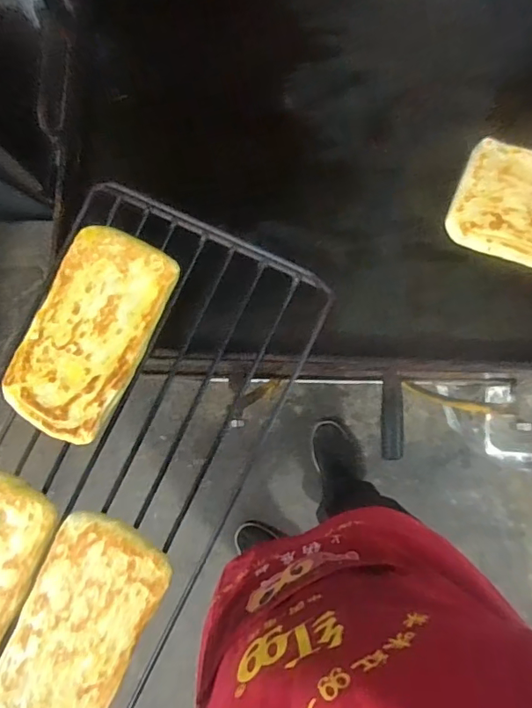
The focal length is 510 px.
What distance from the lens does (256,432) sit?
1279 mm

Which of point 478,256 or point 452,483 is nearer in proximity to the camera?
point 478,256

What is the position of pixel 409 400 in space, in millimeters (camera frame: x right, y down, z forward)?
(347, 112, 1255)

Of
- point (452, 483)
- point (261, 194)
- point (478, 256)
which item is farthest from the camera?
point (452, 483)

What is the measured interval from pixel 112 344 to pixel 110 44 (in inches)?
11.43

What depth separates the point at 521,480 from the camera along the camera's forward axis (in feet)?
4.28

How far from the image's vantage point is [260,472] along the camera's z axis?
1285 millimetres

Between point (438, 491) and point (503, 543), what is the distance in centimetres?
24.7

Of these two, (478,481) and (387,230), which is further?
(478,481)

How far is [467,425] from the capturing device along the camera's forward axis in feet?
4.12

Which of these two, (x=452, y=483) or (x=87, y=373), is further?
(x=452, y=483)

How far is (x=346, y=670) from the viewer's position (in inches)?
12.98

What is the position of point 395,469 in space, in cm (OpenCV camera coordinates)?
(31.6, 28.4, 126.7)

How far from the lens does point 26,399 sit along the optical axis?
0.41m

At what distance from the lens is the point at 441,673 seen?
0.30 m

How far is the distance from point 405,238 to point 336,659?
0.33 m

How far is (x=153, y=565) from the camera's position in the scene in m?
0.40

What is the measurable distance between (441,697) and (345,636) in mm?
97

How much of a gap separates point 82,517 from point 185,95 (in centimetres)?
42.1

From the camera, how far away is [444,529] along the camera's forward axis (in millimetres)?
1276

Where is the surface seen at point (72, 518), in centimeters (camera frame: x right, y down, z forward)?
(-15.8, 13.4, 40.7)

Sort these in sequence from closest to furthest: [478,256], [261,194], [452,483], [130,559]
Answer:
[130,559] → [478,256] → [261,194] → [452,483]

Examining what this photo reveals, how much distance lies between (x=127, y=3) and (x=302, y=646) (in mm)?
579
